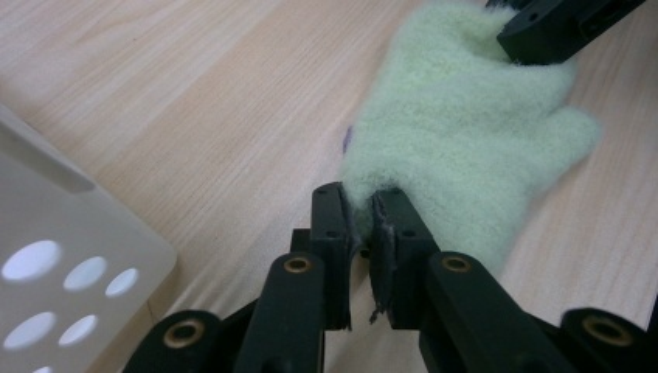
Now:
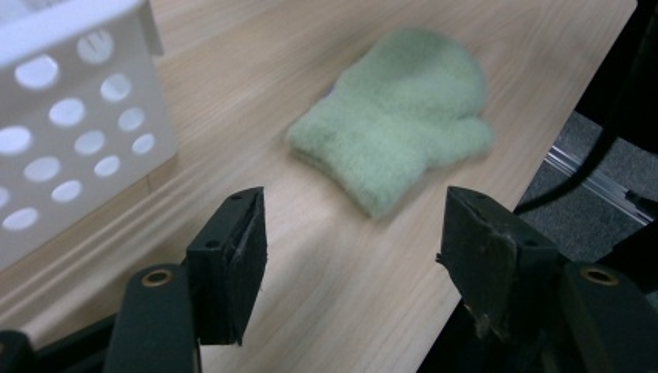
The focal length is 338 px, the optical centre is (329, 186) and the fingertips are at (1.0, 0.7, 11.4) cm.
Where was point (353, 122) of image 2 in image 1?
[400, 164]
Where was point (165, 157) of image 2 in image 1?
[164, 274]
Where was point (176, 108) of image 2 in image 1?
[169, 189]
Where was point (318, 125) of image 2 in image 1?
[356, 187]
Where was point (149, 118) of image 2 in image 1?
[115, 259]
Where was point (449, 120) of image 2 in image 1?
[536, 121]
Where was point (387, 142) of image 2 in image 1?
[461, 180]
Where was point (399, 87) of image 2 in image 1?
[453, 94]
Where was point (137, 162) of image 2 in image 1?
[122, 301]
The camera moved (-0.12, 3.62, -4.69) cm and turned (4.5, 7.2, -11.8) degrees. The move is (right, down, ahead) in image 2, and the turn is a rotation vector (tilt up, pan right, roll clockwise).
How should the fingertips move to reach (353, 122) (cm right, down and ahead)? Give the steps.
Match in image 1: (400, 164)
Lens distortion: small
Corrected for the turn = (400, 164) rotated by (-4.5, -7.2, 11.8) degrees = (357, 201)
Shift in y = 201 - 122 = 79 px
Pixels from centre = 201 - 186 = 15 px
Depth = (focal length * move down - pixels from centre * move ahead) / shift = (338 * 3.62 - 15 * (-4.69)) / 79 = (1223.56 - (-70.35)) / 79 = 1293.91 / 79 = 16.4 cm
Right of the camera = (x - centre x) * depth / focal length = (353 - 329) * 16.4 / 338 = 1.2 cm
Down from the camera = (y - centre y) * depth / focal length = (122 - 186) * 16.4 / 338 = -3.1 cm
From the fingertips = (right, down, depth) - fingertips = (1.2, -3.1, 16.4) - (1.0, 0.7, 11.4) = (0.2, -3.8, 5.0) cm
Between the fingers? no
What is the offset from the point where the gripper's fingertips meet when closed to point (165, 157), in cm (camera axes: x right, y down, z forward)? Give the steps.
Match in image 1: (164, 274)
Lens distortion: small
Corrected for the turn = (164, 274) rotated by (-4.5, -7.2, 11.8) degrees = (84, 267)
Shift in y = 267 - 157 = 110 px
Pixels from centre = 267 - 186 = 81 px
Depth = (focal length * move down - pixels from centre * move ahead) / shift = (338 * 3.62 - 81 * (-4.69)) / 110 = (1223.56 - (-379.89)) / 110 = 1603.45 / 110 = 14.6 cm
Right of the camera = (x - centre x) * depth / focal length = (165 - 329) * 14.6 / 338 = -7.1 cm
Down from the camera = (y - centre y) * depth / focal length = (157 - 186) * 14.6 / 338 = -1.3 cm
From the fingertips = (right, down, depth) - fingertips = (-7.1, -1.3, 14.6) - (1.0, 0.7, 11.4) = (-8.1, -2.0, 3.2) cm
Between the fingers? no
